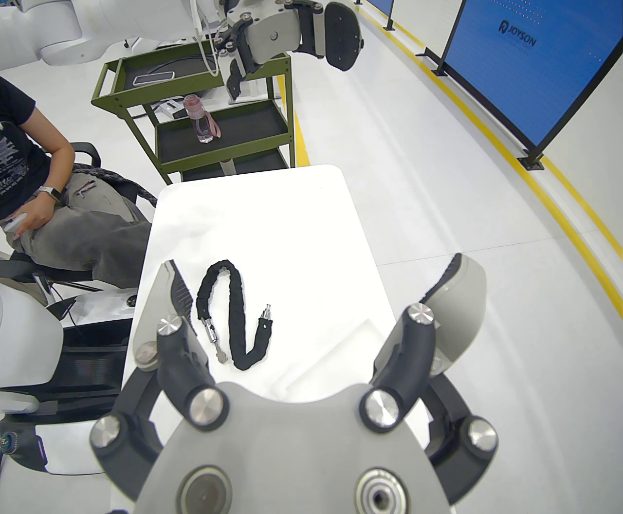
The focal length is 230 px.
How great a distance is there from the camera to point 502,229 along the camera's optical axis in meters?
1.351

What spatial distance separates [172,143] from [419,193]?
1456 mm

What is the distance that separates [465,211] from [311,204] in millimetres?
1262

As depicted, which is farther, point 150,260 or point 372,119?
point 372,119

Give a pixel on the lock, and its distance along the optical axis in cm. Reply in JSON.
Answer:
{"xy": [202, 291], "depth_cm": 55.3}

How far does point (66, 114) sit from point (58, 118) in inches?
3.07

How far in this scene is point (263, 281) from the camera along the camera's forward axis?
0.576 meters

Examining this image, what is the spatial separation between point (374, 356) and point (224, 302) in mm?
355

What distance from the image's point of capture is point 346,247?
611mm

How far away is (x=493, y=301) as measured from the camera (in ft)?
3.733

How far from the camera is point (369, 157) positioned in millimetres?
1667

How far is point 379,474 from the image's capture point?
0.047 m

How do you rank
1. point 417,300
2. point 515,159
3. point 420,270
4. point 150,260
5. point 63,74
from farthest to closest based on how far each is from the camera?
point 63,74
point 515,159
point 420,270
point 417,300
point 150,260

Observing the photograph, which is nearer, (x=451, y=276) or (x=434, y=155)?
(x=451, y=276)

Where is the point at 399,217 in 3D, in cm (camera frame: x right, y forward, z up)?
(61.0, 140.0, 19.3)

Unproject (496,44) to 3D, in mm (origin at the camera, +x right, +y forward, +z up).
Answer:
(1595, 1636, 1636)

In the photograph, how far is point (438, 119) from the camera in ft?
6.334

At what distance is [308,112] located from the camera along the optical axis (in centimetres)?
195.3
